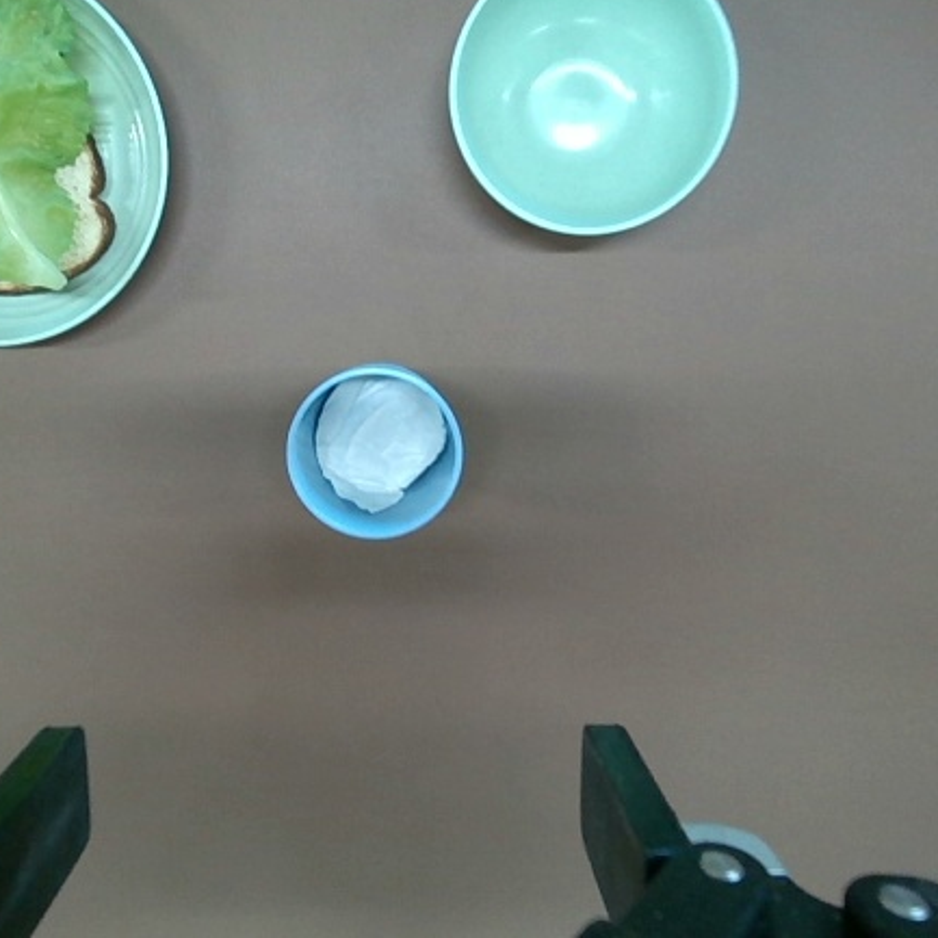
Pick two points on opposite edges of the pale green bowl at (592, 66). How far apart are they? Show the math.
True span ≈ 13.6 cm
Opposite edges: (449, 86), (737, 86)
Apparent span = 737 - 449 = 288 px
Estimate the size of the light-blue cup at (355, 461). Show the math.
True span ≈ 8.4 cm
Opposite edges: (298, 491), (453, 413)
Apparent span = sqrt((453 - 298)^2 + (491 - 413)^2) = 174 px
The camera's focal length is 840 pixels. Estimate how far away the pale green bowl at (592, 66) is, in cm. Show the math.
Depth = focal length * true span / apparent span = 840 * 13.6 / 288 = 39.7 cm
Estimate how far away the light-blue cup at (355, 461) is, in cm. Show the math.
Depth = focal length * true span / apparent span = 840 * 8.4 / 174 = 40.6 cm
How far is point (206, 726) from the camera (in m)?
0.516
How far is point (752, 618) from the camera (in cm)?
49.5
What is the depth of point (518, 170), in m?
0.436
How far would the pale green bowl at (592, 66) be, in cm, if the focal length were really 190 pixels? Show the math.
Depth = focal length * true span / apparent span = 190 * 13.6 / 288 = 9.0 cm
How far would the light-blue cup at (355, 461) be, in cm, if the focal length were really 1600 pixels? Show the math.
Depth = focal length * true span / apparent span = 1600 * 8.4 / 174 = 77.2 cm
